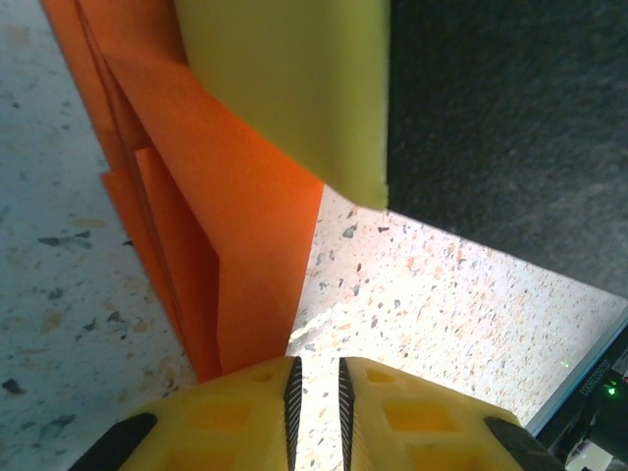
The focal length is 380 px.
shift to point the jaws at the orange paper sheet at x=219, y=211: 18 mm left, 46 mm up
